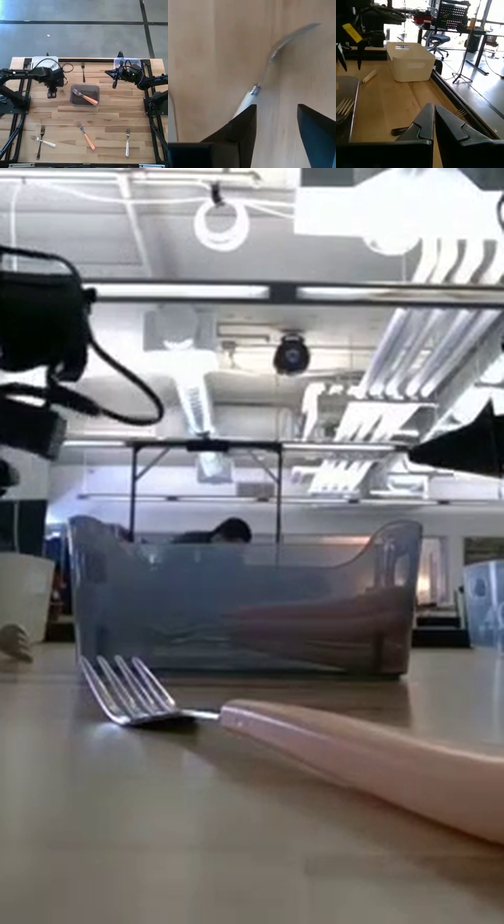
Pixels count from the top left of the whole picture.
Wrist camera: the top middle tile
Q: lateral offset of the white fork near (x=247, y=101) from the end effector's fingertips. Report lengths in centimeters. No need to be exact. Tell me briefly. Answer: About 3 centimetres left, I think.
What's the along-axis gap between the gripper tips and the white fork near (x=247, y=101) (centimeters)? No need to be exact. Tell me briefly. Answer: I'd say 5 centimetres.
